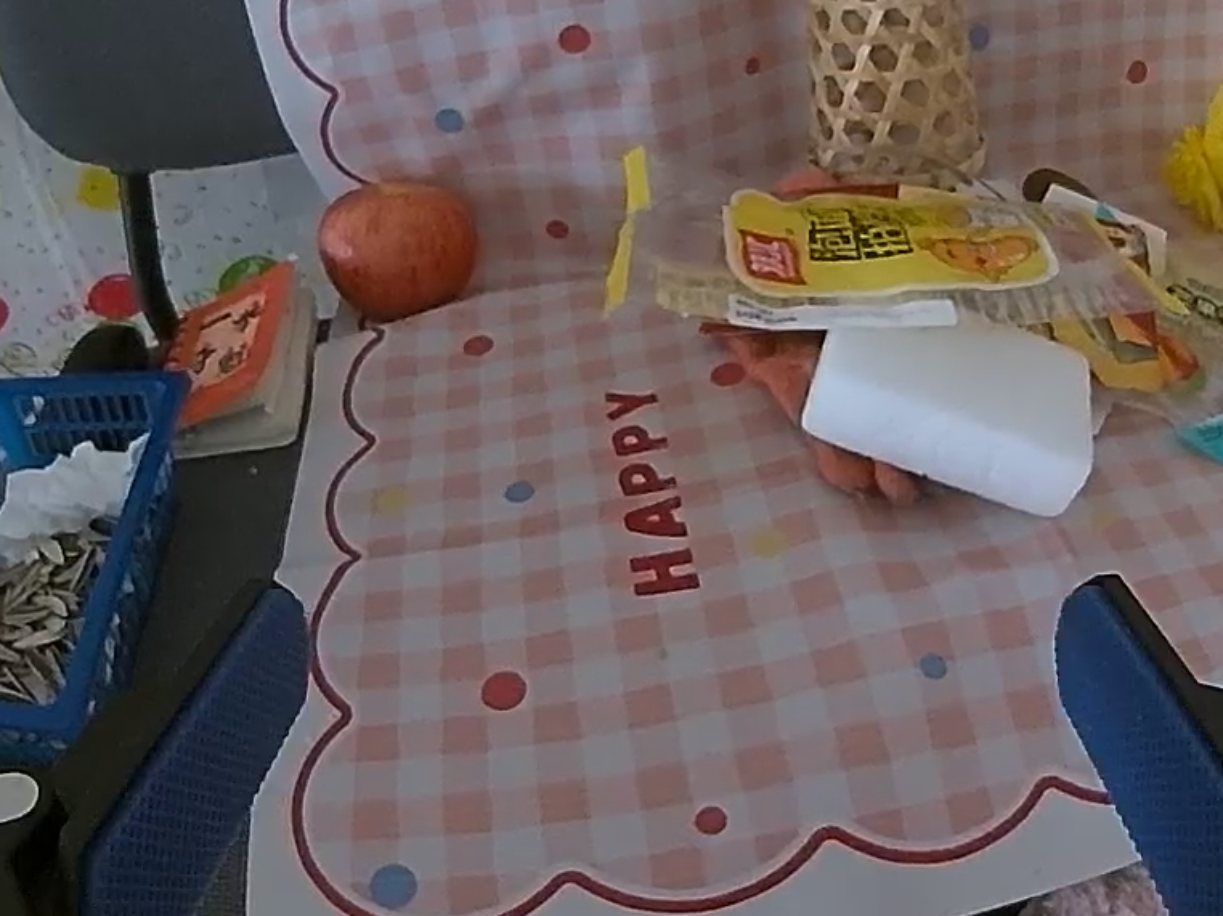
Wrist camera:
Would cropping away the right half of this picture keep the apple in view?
yes
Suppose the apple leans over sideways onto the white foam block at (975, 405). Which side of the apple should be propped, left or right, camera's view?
right
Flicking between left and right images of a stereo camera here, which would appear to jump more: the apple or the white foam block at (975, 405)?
the white foam block
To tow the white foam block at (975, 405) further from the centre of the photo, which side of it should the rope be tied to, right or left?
right
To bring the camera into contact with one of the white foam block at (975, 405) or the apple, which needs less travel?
the white foam block
